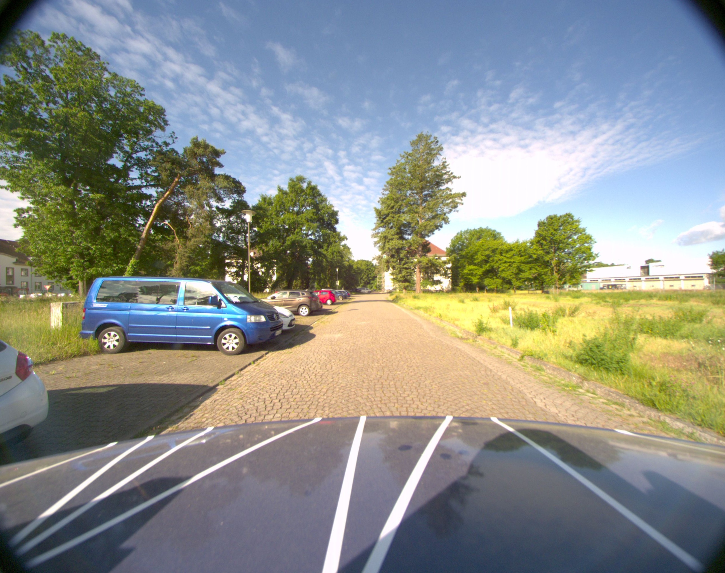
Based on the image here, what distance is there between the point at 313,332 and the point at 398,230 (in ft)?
127

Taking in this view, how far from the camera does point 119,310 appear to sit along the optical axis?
6268 mm

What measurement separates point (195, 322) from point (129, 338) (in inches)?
68.2

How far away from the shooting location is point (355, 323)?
12677 mm

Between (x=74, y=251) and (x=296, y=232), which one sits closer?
(x=74, y=251)

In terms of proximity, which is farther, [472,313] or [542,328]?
[472,313]

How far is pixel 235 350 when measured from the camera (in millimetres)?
6290

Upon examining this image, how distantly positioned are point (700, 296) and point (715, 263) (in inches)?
3867

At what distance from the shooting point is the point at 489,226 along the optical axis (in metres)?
67.6

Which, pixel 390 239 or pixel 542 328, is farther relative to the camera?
pixel 390 239

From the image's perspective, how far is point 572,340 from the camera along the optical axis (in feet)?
22.4

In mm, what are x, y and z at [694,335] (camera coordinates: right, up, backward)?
(8845, -1222, -6807)

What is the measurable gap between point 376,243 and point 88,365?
48.9 m

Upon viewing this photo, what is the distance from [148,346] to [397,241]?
4279 cm

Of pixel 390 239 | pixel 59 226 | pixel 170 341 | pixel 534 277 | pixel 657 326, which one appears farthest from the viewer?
pixel 390 239

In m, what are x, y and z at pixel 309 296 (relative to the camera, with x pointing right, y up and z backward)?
(-3.28, -0.43, -15.44)

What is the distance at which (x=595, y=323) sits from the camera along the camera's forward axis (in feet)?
33.8

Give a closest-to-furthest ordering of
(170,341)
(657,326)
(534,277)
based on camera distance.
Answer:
1. (170,341)
2. (657,326)
3. (534,277)

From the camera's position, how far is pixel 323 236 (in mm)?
55369

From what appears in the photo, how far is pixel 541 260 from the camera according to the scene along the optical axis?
37.9 metres

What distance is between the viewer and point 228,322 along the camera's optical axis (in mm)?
6229

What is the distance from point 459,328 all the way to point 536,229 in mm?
37295

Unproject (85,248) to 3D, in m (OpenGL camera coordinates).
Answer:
(-29.84, 4.36, -27.30)
